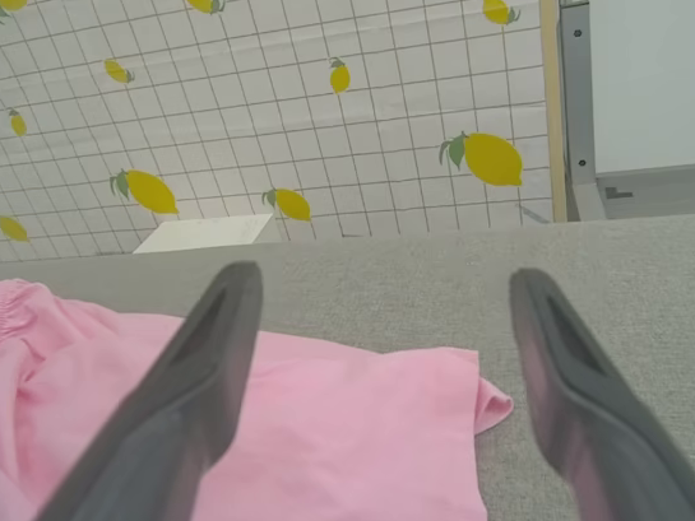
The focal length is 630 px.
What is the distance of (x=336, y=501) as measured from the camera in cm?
23.8

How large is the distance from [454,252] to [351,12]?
0.547m

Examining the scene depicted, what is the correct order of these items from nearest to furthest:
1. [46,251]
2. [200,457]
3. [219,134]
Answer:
[200,457]
[219,134]
[46,251]

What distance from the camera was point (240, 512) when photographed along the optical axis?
239mm

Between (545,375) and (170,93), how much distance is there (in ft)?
3.297

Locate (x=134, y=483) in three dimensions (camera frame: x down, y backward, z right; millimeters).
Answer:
(24, -71, -23)

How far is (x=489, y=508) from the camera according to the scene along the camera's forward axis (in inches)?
9.90

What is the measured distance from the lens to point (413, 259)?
43.7cm

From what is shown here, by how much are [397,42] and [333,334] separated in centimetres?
60.9

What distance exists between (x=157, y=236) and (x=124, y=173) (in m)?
0.127

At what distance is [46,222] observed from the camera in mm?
1235

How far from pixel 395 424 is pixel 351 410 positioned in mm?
19

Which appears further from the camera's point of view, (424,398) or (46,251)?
(46,251)

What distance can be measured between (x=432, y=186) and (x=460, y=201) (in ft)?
0.163

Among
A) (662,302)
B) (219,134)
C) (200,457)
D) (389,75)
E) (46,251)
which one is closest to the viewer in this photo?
(200,457)

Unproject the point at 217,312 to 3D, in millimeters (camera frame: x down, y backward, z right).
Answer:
(8, -97, -20)

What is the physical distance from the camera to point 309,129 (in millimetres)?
974

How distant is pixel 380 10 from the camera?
84.7cm

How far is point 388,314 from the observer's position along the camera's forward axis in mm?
375

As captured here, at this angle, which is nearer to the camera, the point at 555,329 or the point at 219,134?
the point at 555,329

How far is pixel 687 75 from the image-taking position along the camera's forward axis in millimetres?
922

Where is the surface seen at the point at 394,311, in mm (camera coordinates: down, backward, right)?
(30, -377, 29)

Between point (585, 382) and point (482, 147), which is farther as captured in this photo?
point (482, 147)
